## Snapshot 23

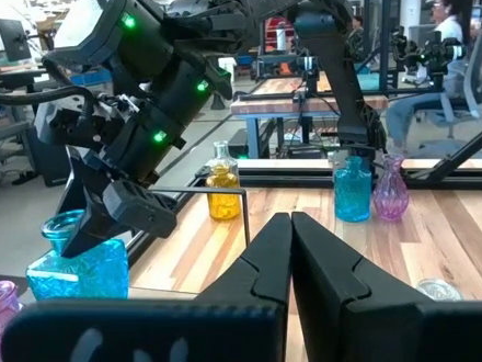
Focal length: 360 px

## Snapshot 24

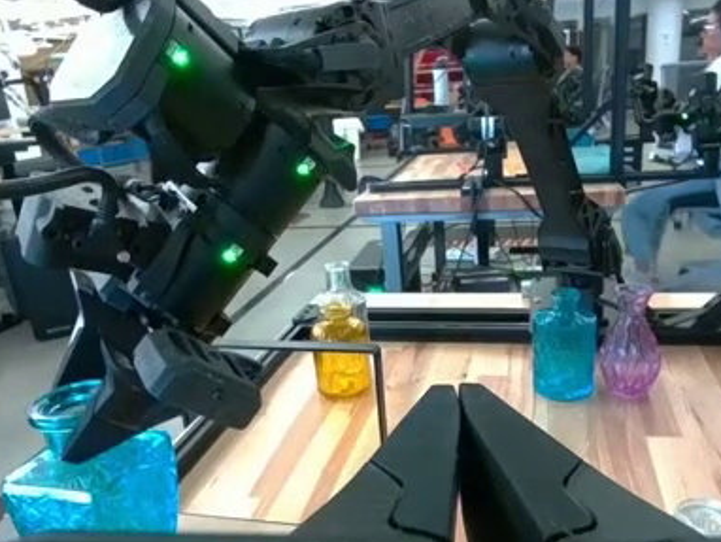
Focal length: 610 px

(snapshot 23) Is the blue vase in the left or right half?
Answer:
Right.
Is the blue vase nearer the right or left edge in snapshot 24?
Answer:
Right.
